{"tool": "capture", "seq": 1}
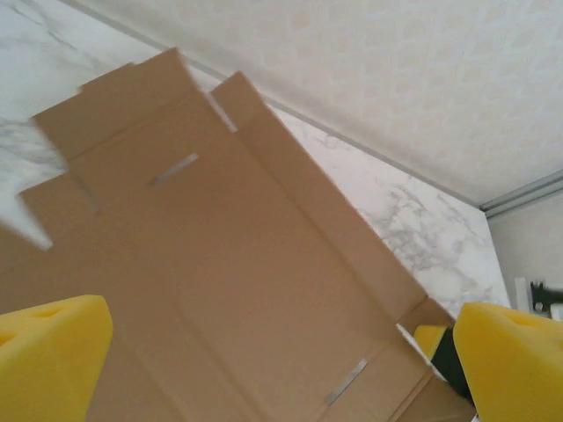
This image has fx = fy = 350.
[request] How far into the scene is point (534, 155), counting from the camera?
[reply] 25.7 inches
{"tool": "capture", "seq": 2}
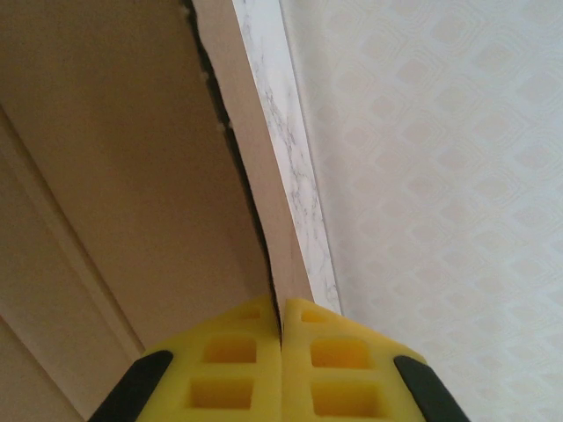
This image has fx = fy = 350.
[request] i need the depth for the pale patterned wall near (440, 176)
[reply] 15.1 inches
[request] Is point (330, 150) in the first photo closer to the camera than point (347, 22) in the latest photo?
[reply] no
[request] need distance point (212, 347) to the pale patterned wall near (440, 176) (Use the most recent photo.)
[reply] 14.7 inches
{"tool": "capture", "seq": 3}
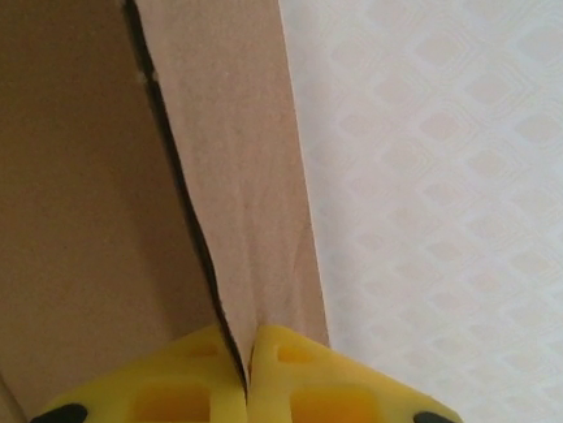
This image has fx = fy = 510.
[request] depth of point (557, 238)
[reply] 17.1 inches
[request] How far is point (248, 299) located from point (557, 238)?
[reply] 16.5 inches
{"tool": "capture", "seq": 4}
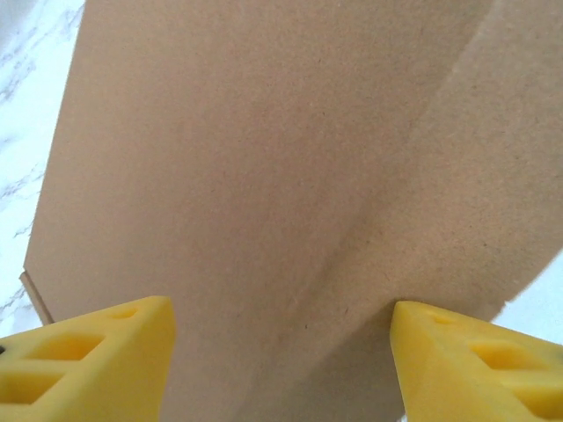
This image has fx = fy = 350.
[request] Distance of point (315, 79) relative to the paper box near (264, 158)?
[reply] 1.1 inches
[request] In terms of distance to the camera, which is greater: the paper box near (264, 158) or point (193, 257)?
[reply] point (193, 257)
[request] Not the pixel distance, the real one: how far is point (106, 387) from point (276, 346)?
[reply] 2.2 inches
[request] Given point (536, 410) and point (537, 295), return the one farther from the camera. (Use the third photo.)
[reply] point (536, 410)
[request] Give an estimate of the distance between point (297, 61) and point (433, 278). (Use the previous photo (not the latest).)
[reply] 9.8 inches
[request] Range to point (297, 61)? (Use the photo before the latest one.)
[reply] 17.5 inches
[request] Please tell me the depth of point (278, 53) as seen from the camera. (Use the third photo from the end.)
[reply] 14.4 inches
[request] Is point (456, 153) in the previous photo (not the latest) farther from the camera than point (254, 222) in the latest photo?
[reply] yes
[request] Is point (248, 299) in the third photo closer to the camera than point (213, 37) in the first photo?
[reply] yes
